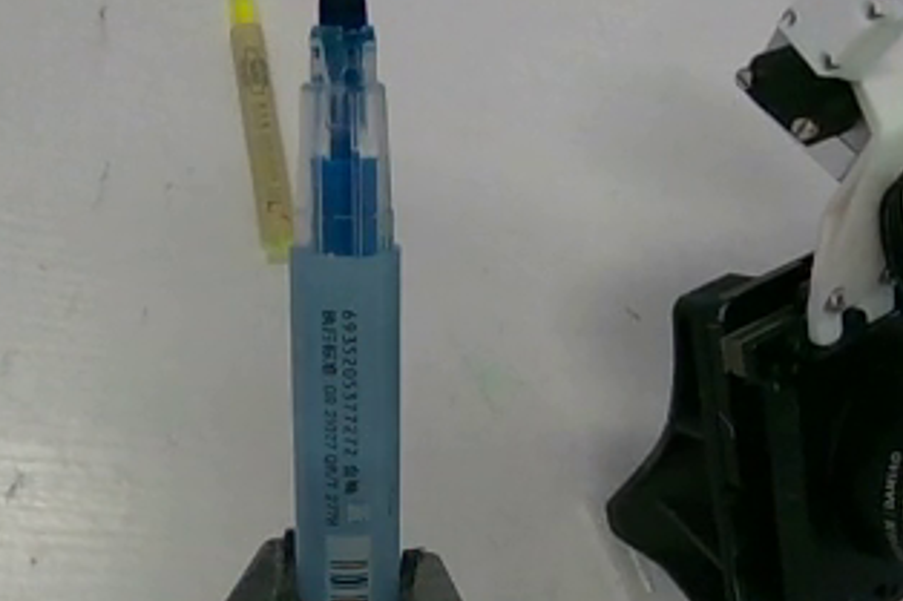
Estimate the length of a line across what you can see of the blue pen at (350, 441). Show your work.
Real size ≈ 1.1 cm
Opposite edges: (294, 441), (398, 441)
Apparent size = 398 − 294 = 104 px
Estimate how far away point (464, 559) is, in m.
0.38
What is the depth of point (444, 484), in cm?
37.9
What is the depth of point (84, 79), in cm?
37.1
